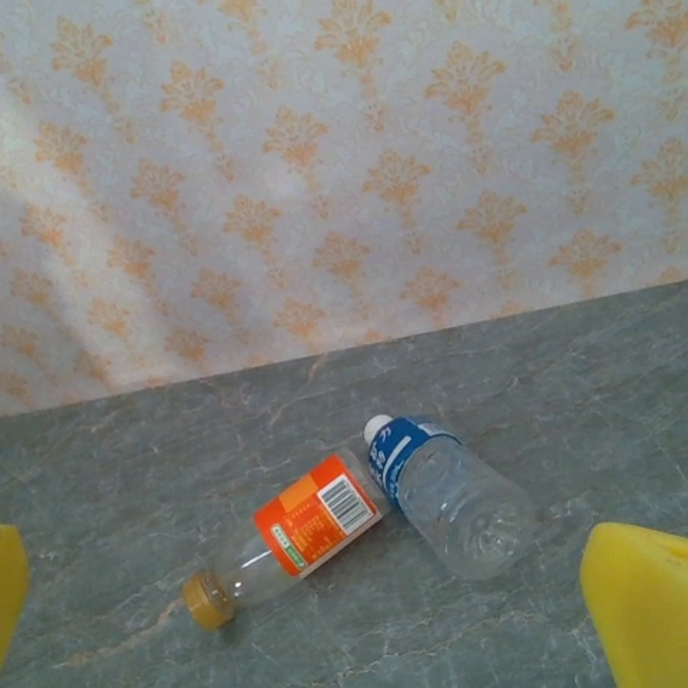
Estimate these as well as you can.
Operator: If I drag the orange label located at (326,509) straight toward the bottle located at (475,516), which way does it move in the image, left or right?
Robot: right
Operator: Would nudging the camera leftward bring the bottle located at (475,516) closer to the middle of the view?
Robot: no
